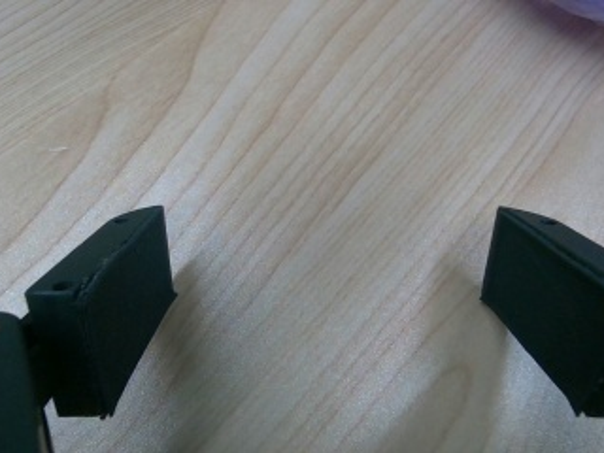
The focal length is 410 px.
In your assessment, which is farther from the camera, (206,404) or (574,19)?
(574,19)

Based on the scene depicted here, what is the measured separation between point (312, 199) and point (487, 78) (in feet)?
0.24

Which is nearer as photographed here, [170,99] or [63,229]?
[63,229]

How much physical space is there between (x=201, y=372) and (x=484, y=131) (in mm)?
105

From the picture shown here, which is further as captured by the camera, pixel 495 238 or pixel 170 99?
pixel 170 99

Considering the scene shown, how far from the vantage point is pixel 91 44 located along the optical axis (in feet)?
0.46

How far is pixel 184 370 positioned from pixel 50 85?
10.2cm

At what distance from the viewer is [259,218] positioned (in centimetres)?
11.1

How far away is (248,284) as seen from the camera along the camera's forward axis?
0.336 ft

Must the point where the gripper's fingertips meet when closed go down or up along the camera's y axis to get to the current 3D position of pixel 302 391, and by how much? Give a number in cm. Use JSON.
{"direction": "down", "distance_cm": 3.5}

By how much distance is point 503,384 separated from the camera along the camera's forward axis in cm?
9.3

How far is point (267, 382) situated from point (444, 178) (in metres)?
0.07

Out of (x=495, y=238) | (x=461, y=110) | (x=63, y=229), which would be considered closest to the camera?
(x=495, y=238)

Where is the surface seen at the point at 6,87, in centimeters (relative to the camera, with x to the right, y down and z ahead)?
(-9.5, -4.5, 13.0)

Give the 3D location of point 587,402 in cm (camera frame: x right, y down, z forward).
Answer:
(4.7, 2.9, 6.7)

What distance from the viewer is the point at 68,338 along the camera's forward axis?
0.06 meters

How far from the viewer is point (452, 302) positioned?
0.10 m

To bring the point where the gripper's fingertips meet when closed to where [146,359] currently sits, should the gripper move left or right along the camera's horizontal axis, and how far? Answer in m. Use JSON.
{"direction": "left", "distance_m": 0.044}

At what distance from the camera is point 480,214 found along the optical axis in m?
0.11

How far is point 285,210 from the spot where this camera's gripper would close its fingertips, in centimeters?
1.4

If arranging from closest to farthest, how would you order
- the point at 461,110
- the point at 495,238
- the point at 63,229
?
the point at 495,238 → the point at 63,229 → the point at 461,110

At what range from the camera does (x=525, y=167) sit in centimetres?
11.9

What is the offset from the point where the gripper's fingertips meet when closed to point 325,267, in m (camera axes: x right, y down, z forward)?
(-0.002, 0.008, -0.007)

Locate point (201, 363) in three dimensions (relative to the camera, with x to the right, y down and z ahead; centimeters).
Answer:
(-2.3, 3.1, 9.4)

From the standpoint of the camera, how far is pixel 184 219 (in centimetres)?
11.0
